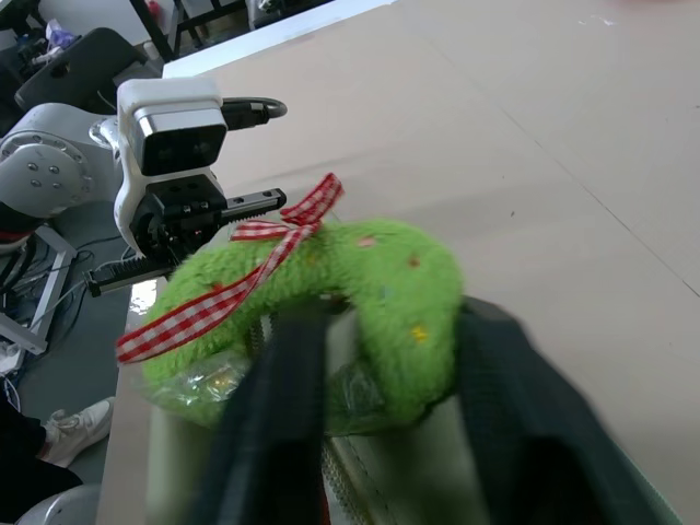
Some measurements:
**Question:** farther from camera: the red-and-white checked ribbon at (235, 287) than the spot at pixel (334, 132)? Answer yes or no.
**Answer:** no

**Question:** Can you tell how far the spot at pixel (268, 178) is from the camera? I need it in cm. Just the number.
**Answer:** 43.9

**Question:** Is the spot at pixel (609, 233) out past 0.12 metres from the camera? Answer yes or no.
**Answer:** yes

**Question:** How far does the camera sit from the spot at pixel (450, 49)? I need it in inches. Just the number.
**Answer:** 20.3

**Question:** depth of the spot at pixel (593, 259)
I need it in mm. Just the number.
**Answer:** 278

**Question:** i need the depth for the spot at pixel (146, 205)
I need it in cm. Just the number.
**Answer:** 22.2

